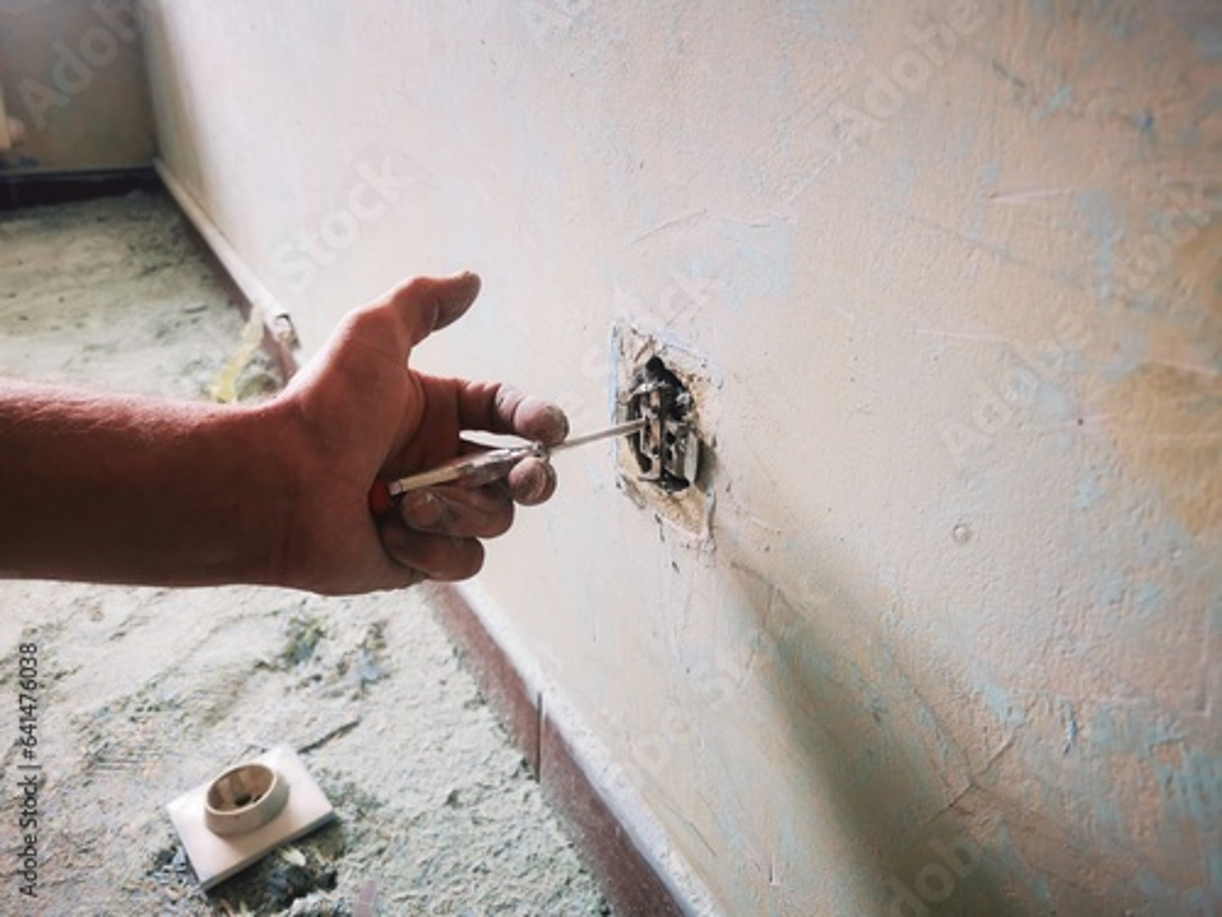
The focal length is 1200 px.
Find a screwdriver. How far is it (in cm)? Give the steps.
Pixel: (485, 465)
Edge pixels: (370, 497), (643, 421)
Apparent size = sqrt((643 - 370)**2 + (497 - 421)**2) = 283 px
Physical size ~ 12.4 cm
Depth = focal length * physical size / apparent size = 1200 * 12.4 / 283 = 52.6 cm
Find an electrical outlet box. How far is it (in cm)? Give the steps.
Pixel: (665, 431)
Edge pixels: (646, 333), (685, 534)
Apparent size = sqrt((685 - 646)**2 + (534 - 333)**2) = 205 px
Physical size ~ 9.0 cm
Depth = focal length * physical size / apparent size = 1200 * 9.0 / 205 = 52.7 cm
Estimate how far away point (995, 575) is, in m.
0.392
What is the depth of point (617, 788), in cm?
65.1
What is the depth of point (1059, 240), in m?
0.354
